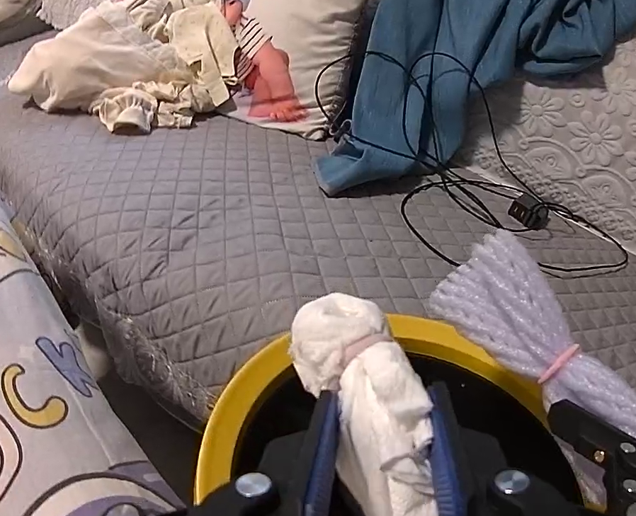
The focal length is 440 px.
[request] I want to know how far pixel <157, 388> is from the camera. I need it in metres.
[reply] Somewhere near 0.555 meters.
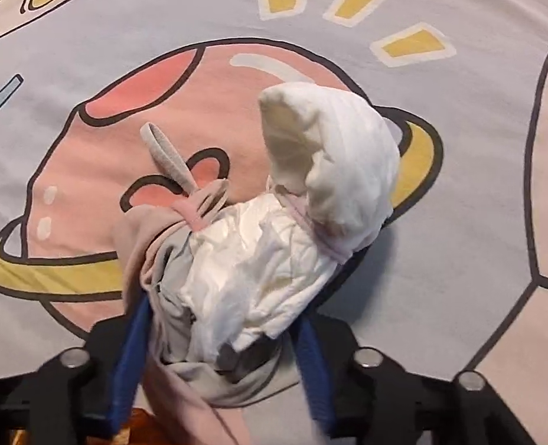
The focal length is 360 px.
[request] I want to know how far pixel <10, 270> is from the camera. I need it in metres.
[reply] Somewhere near 0.137 meters.
